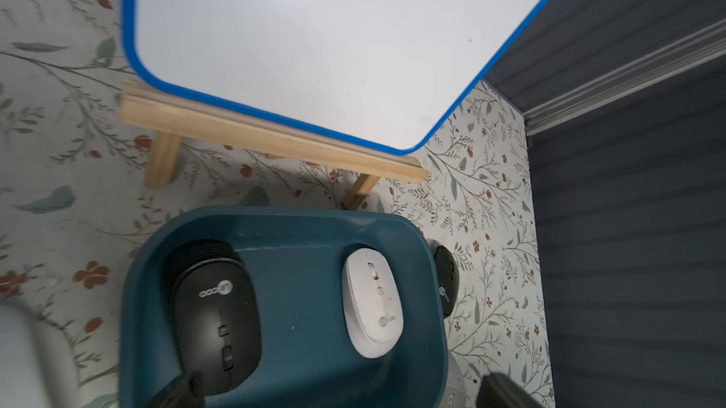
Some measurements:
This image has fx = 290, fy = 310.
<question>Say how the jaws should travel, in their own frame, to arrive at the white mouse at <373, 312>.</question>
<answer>1.3 inches to the right / 4.1 inches down / 5.7 inches forward.</answer>
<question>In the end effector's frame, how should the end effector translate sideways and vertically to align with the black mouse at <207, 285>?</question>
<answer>3.4 inches to the left / 1.4 inches down.</answer>
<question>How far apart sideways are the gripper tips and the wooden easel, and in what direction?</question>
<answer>3.3 inches to the left.</answer>
